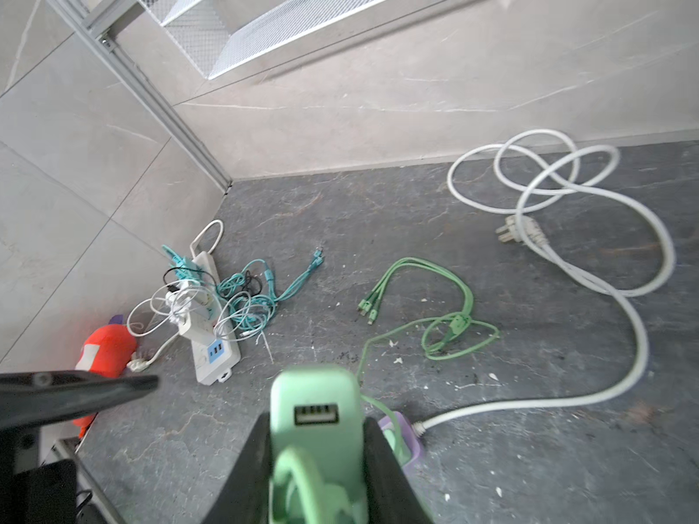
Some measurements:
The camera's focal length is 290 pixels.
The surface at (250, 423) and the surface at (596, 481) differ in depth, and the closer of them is the surface at (596, 481).
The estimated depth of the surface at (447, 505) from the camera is 32 cm.
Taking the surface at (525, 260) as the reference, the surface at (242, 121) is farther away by 27 cm.
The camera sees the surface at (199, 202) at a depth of 84 cm.
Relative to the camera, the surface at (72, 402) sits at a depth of 9 cm.
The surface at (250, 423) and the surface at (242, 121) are 61 cm apart.
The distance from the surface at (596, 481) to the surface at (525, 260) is 22 cm.
